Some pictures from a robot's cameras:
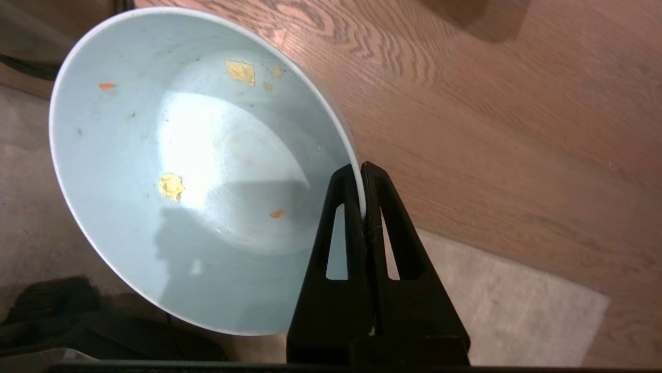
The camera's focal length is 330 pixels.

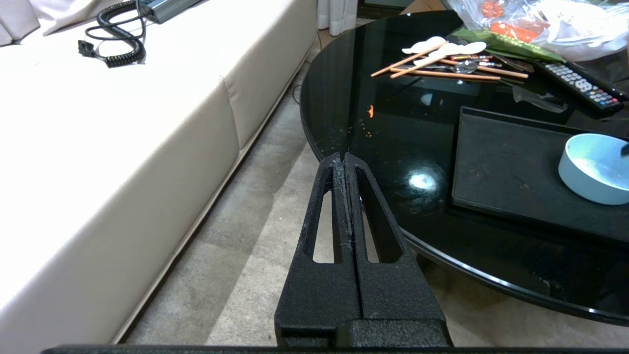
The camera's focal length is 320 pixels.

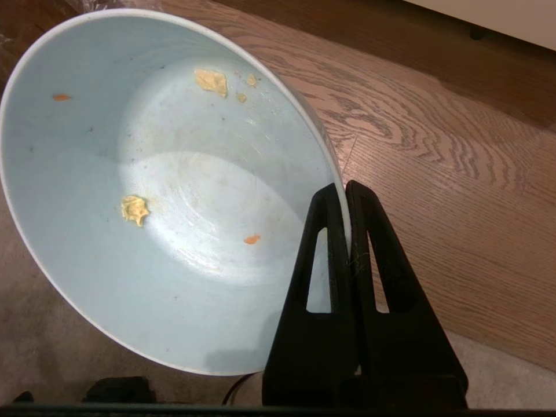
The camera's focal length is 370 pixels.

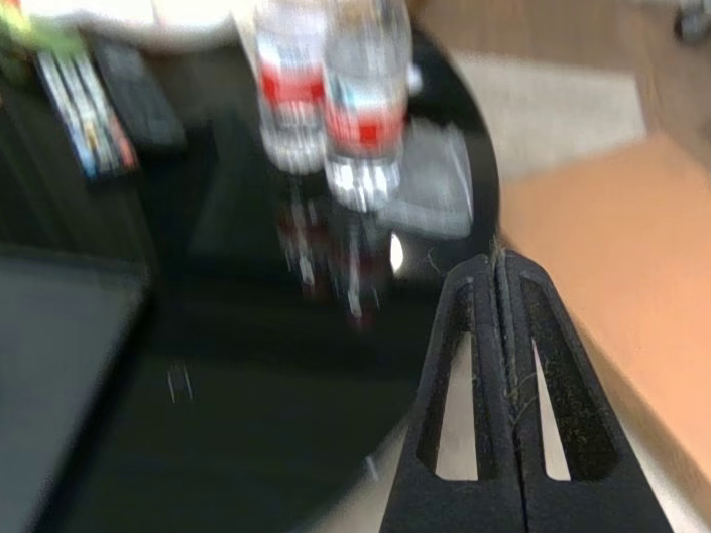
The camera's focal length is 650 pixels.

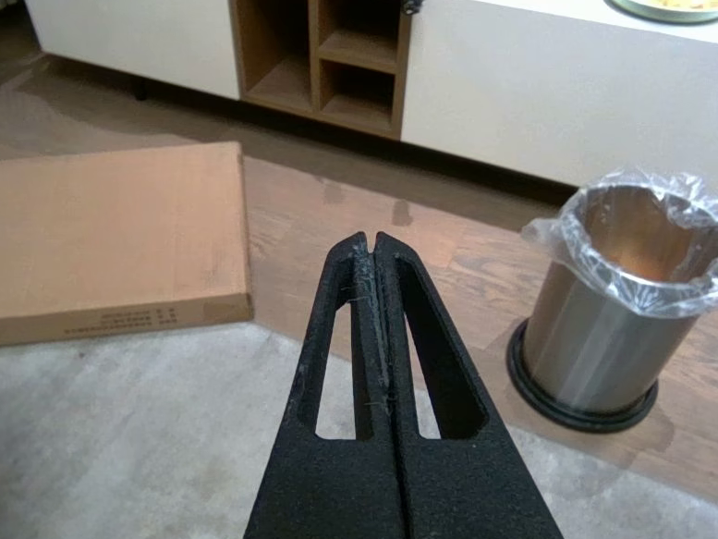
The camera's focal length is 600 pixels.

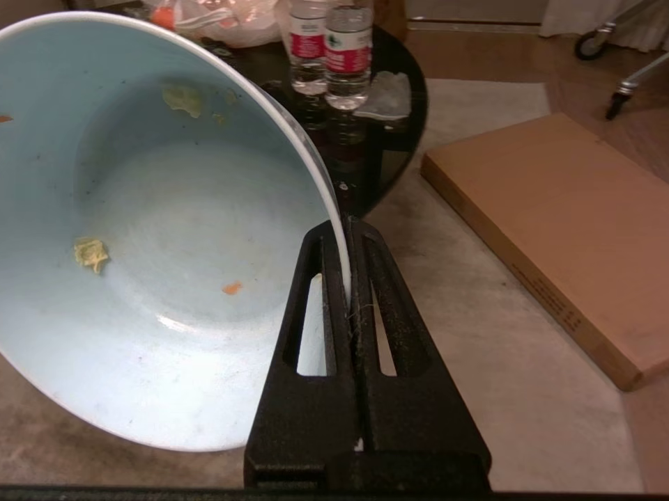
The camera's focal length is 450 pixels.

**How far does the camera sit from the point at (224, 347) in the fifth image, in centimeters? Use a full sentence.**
The depth at the point at (224, 347) in the fifth image is 100.9 cm.

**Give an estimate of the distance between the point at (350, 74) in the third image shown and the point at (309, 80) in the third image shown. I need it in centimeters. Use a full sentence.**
The vector from the point at (350, 74) in the third image shown to the point at (309, 80) in the third image shown has a length of 8.0 cm.

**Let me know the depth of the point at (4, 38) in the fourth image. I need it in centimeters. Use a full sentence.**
The depth at the point at (4, 38) in the fourth image is 69.3 cm.

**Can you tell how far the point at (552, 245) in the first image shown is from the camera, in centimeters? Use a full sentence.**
Seen from the camera, the point at (552, 245) in the first image shown lies at a depth of 78.6 cm.

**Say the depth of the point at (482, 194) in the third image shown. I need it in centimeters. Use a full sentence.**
Relative to the camera, the point at (482, 194) in the third image shown sits at a depth of 63.8 cm.

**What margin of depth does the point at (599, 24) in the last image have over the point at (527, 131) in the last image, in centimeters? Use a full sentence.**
Compared with the point at (527, 131) in the last image, the point at (599, 24) in the last image is farther from the lens by 46.9 cm.

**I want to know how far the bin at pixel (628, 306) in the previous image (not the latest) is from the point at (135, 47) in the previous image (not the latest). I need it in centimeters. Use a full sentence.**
The direct distance between the bin at pixel (628, 306) in the previous image (not the latest) and the point at (135, 47) in the previous image (not the latest) works out to 122.9 cm.

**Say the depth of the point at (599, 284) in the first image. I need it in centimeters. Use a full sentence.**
Looking through the camera, the point at (599, 284) in the first image is about 83.6 cm away.

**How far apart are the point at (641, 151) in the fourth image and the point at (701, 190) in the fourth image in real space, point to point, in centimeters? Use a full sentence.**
The distance of the point at (641, 151) in the fourth image from the point at (701, 190) in the fourth image is about 13.9 cm.

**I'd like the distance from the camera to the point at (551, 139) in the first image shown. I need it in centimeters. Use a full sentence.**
The point at (551, 139) in the first image shown is at a depth of 74.1 cm.

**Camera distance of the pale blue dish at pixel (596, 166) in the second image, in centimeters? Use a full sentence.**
Looking through the camera, the pale blue dish at pixel (596, 166) in the second image is about 50.9 cm away.

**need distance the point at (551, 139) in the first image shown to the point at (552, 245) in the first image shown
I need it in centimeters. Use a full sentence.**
A string stretched from the point at (551, 139) in the first image shown to the point at (552, 245) in the first image shown would measure 25.3 cm.

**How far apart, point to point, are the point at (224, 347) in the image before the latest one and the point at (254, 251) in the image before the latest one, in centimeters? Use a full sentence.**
From the point at (224, 347) in the image before the latest one to the point at (254, 251) in the image before the latest one it is 25.0 cm.

